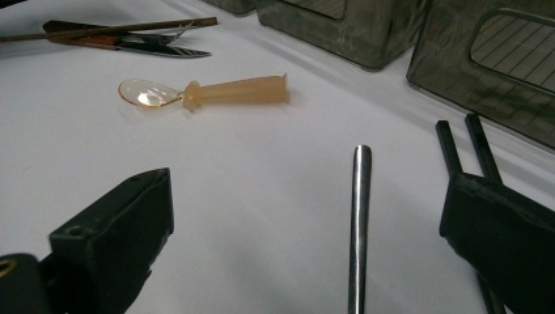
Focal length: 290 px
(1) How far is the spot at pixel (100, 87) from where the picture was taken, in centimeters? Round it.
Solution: 25 cm
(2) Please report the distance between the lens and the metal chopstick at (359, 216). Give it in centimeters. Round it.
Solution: 15 cm
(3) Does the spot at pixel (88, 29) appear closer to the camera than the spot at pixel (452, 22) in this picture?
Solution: No
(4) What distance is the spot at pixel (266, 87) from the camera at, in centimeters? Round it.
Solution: 20 cm
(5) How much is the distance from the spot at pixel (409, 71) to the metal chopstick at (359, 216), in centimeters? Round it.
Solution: 12 cm
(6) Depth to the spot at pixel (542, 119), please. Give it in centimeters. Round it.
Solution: 15 cm
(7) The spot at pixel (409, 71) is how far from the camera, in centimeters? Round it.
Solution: 20 cm
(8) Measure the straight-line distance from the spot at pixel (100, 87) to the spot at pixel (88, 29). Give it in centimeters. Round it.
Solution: 10 cm
